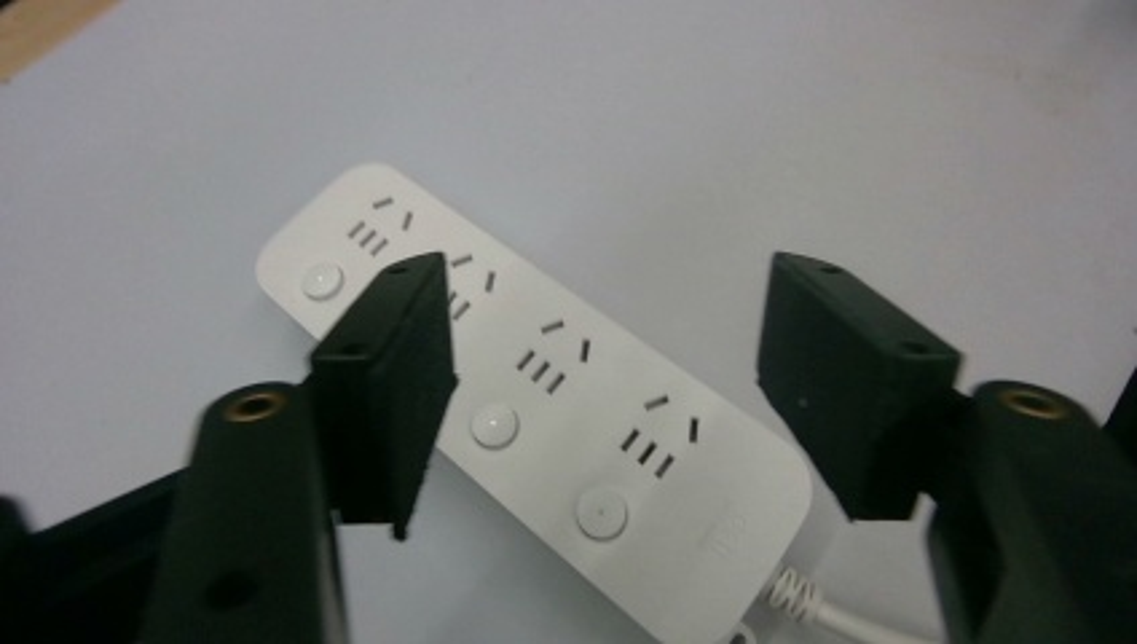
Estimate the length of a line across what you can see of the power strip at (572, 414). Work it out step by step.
Physical span ≈ 20.1 cm
Endpoints: (317, 197), (765, 578)
Apparent span = sqrt((765 - 317)^2 + (578 - 197)^2) = 588 px
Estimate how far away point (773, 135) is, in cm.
25.7
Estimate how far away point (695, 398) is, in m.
0.18
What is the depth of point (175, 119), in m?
0.29
